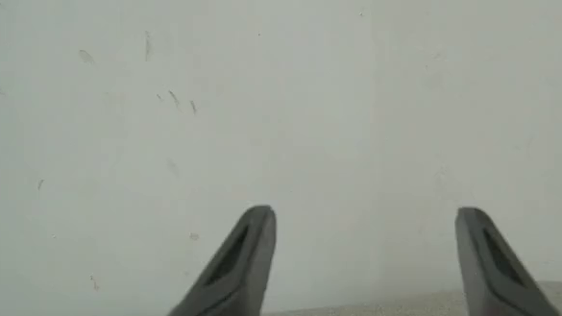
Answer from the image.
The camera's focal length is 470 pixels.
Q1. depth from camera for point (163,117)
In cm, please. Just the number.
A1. 54.2

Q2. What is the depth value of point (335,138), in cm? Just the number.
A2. 53.9

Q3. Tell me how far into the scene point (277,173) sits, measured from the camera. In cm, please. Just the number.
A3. 55.5

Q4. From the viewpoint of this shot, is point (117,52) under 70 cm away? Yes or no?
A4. yes

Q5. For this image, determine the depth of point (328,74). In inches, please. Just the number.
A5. 20.3

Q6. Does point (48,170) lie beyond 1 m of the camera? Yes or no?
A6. no

